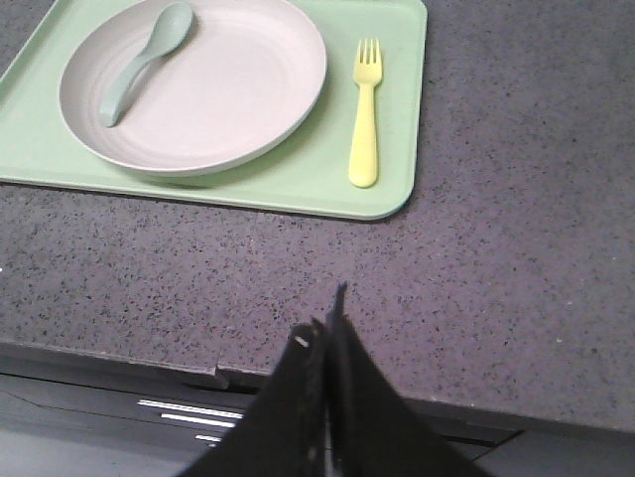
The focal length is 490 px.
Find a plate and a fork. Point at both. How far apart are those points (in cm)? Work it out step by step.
Plate: at (212, 104), depth: about 42.5 cm
Fork: at (367, 72), depth: about 43.1 cm
Gap in the image plane: about 13.8 cm
Depth gap = 43.1 - 42.5 = 0.6 cm
Straight-line distance = sqrt(gap in the image plane^2 + depth gap^2) = sqrt(13.8^2 + 0.6^2) = 13.8 cm
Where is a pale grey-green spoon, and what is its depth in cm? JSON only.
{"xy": [173, 24], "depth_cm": 46.3}
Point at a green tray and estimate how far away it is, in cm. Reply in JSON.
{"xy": [301, 176], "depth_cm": 38.2}
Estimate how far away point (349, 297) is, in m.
0.328
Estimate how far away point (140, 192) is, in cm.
37.3
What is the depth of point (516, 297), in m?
0.321
